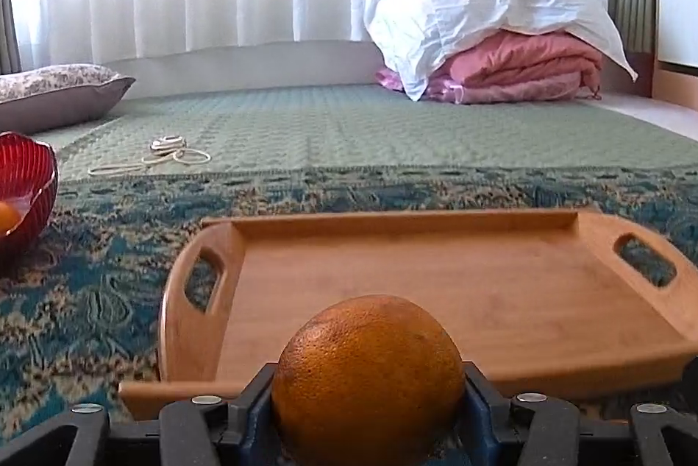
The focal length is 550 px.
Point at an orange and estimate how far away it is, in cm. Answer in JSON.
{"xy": [368, 383], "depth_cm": 11.3}
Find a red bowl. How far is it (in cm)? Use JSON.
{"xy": [13, 167], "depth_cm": 51.9}
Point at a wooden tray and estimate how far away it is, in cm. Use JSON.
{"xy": [536, 297], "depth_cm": 38.1}
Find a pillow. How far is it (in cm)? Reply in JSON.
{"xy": [50, 97], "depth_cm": 115.8}
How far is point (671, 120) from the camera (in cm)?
123.6
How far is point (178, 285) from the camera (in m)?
0.328
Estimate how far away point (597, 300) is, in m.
0.373
